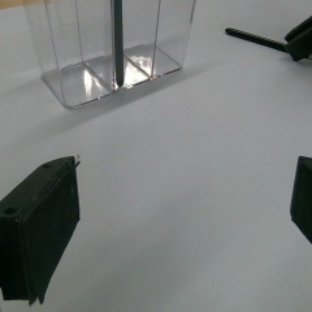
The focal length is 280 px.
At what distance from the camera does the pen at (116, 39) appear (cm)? I'd estimate 21.0 cm.
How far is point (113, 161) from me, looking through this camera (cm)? Depth: 20.0 cm.
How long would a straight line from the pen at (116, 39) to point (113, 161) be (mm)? Around 91 mm.
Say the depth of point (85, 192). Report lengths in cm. The depth is 18.1 cm.
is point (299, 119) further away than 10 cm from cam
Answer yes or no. Yes.
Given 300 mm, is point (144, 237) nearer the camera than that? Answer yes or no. Yes.
